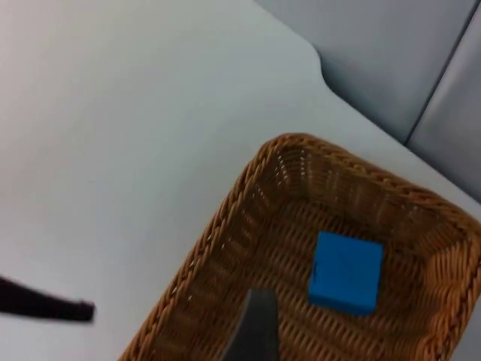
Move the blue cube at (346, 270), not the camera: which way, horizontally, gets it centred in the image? left
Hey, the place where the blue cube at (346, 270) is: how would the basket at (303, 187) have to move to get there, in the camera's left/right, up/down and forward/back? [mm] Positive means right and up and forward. [+22, -63, -72]
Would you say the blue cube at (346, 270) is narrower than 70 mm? Yes
